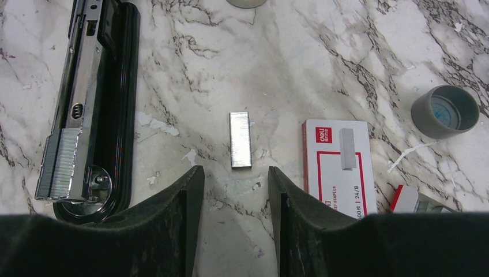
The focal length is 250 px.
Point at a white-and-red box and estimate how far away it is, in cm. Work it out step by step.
Position in the image: (338, 174)
Edge pixels: (304, 170), (372, 168)
Size in pixels = √((372 - 304)² + (170 - 168)²) = 68 px
Real size ≈ 4.0 cm
Distance = focal length × real size / size in pixels = 250 × 4.0 / 68 = 14.7 cm
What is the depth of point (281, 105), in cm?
16.9
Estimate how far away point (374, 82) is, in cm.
17.5
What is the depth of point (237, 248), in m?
0.143
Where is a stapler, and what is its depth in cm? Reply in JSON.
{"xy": [83, 182], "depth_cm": 12.5}
